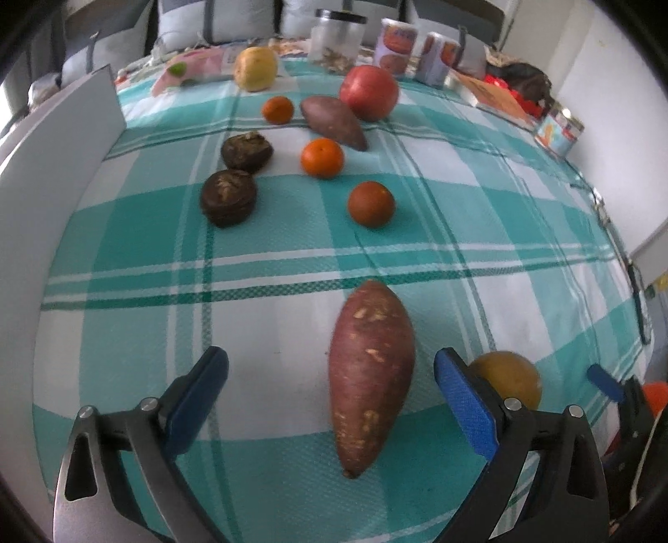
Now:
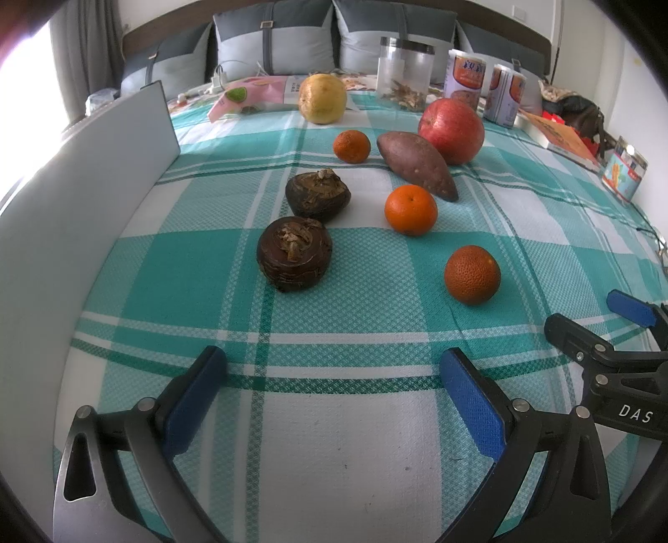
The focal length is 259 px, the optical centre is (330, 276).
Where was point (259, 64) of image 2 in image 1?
[200, 34]
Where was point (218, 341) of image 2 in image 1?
[173, 270]
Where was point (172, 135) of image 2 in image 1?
[119, 114]
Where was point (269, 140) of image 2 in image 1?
[207, 109]
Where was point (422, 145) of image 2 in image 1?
[337, 106]
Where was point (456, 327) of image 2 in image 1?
[358, 244]
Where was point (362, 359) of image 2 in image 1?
[283, 270]
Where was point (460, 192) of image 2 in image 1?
[371, 143]
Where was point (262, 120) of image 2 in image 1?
[200, 92]
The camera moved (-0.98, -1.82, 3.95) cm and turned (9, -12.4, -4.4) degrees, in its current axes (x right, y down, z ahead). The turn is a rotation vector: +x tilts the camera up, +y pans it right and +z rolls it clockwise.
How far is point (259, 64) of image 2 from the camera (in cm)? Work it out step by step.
Match in image 1: (200, 34)
Lens distortion: too large to triangulate
Estimated depth ≈ 79.2 cm
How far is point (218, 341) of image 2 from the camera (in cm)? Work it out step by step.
Match in image 1: (173, 270)
Lens distortion: too large to triangulate
Estimated depth ≈ 11.6 cm
